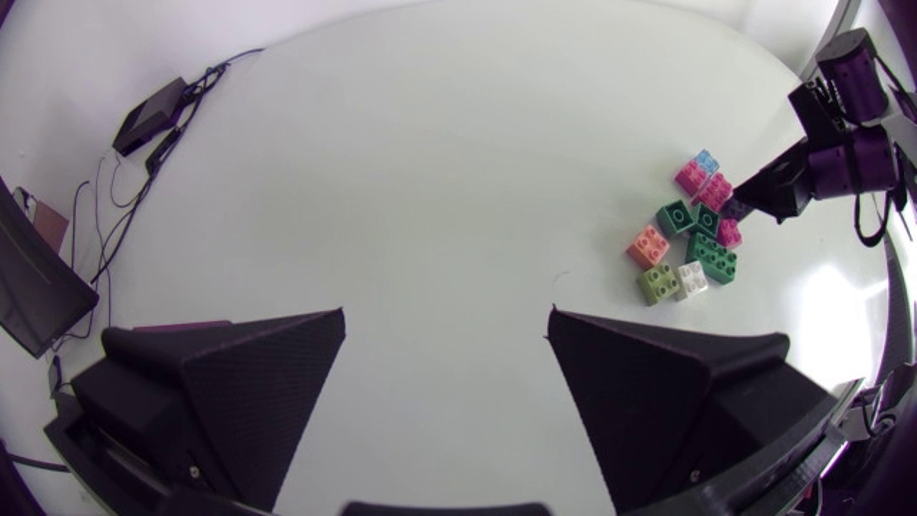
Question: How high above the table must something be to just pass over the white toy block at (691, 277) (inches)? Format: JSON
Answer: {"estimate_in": 0.9}

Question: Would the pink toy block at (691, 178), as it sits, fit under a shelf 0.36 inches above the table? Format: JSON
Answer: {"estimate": false}

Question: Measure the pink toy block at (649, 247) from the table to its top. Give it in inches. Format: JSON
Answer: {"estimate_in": 0.9}

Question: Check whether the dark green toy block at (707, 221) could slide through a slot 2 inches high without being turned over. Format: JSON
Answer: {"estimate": true}

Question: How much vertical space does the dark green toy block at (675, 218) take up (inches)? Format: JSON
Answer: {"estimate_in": 0.9}

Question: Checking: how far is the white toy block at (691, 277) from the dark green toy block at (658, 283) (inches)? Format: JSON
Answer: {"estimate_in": 1.7}

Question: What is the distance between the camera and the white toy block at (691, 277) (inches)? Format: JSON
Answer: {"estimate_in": 9.7}

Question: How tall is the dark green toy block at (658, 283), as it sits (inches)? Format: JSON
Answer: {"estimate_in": 0.8}

